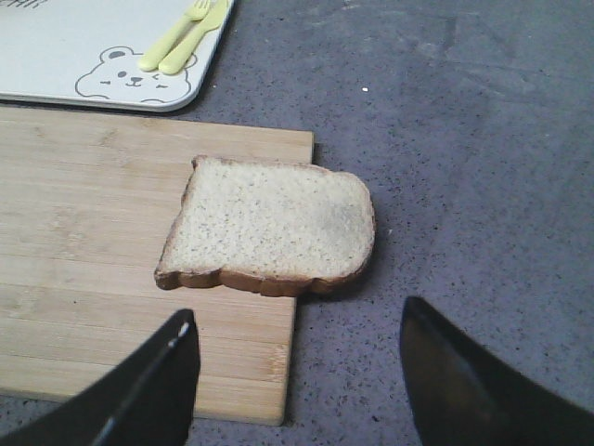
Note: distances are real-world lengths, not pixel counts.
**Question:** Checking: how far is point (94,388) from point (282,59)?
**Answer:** Roughly 46.8 centimeters in a straight line.

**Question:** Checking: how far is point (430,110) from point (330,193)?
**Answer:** Roughly 18.1 centimeters in a straight line.

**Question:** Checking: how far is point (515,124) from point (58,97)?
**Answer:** Roughly 42.9 centimeters in a straight line.

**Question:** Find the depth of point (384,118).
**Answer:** About 44.0 centimeters from the camera.

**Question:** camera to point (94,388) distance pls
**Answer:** I'd estimate 7.9 centimeters.

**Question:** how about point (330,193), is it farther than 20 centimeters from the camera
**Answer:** yes

